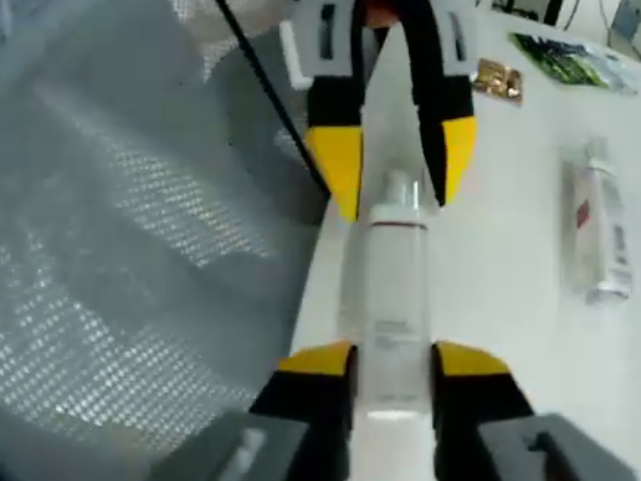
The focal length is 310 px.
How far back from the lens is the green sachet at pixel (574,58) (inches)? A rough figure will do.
~9 inches
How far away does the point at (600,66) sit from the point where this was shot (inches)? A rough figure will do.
~9 inches
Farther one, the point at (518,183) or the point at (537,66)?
The point at (537,66)
